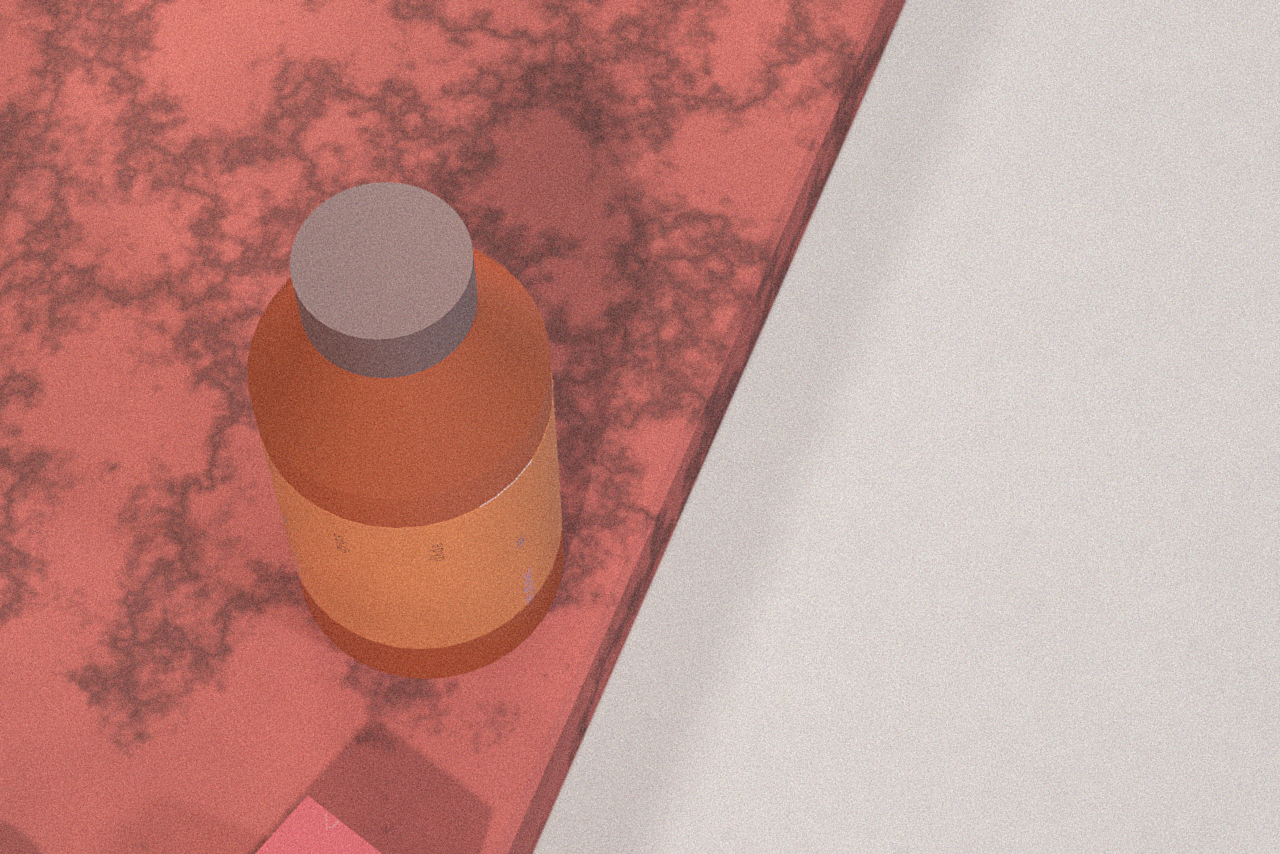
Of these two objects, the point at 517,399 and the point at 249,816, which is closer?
the point at 517,399

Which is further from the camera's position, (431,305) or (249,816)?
(249,816)

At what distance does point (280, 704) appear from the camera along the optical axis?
54.9 centimetres

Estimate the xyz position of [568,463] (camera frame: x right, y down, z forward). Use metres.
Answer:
(-0.014, 0.007, 0.573)

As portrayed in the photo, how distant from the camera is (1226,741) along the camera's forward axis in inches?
56.09

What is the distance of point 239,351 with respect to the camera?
0.586 m

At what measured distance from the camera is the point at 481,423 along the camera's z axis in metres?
0.480

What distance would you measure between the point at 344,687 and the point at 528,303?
0.322 ft

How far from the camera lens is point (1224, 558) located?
1.472m

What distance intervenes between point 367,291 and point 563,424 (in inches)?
4.83

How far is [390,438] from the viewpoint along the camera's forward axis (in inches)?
18.70

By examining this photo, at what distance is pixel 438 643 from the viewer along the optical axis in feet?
1.760

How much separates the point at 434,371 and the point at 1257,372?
1.115 m

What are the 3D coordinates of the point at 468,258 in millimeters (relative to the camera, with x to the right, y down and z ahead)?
(-28, -28, 463)

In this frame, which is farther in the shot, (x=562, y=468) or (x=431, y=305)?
(x=562, y=468)

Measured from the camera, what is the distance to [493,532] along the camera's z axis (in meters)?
0.505

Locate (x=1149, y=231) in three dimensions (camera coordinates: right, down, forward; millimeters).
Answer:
(282, -108, 1565)

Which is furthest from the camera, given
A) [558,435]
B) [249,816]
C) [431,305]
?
[558,435]

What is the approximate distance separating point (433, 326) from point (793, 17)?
19.4 centimetres

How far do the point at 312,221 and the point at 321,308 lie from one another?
0.017 meters

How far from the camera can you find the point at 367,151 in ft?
1.997

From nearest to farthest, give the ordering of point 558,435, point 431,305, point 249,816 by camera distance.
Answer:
point 431,305, point 249,816, point 558,435

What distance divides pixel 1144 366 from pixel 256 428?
39.81 inches
